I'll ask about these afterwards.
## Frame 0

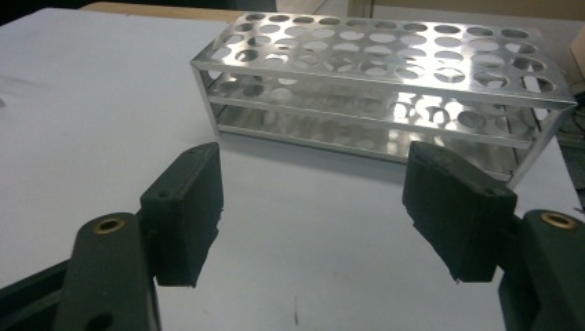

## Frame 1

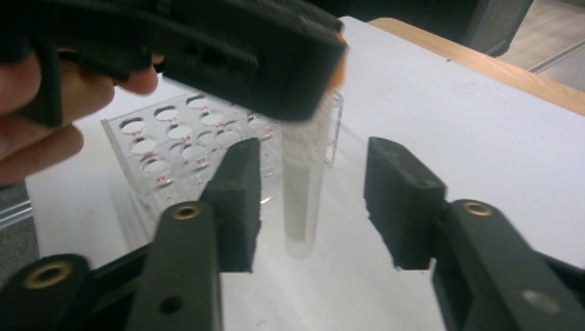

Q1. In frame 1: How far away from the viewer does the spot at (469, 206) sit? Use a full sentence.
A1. The spot at (469, 206) is at a depth of 0.074 m.

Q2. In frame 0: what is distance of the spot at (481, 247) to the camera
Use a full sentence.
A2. The camera sees the spot at (481, 247) at a depth of 0.073 m.

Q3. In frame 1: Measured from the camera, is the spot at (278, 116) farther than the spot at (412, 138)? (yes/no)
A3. No.

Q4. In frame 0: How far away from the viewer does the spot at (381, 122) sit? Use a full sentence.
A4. The camera's distance to the spot at (381, 122) comes out to 0.209 m.

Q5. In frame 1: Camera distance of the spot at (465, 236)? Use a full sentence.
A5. Judging by eye, the spot at (465, 236) is 0.064 m from the camera.

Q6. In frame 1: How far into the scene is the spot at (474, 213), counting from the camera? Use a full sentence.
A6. The estimated depth of the spot at (474, 213) from the camera is 0.071 m.

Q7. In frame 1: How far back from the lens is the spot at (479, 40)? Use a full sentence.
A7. The spot at (479, 40) sits 1.437 m from the camera.

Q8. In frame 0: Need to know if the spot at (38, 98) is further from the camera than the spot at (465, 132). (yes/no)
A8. Yes.

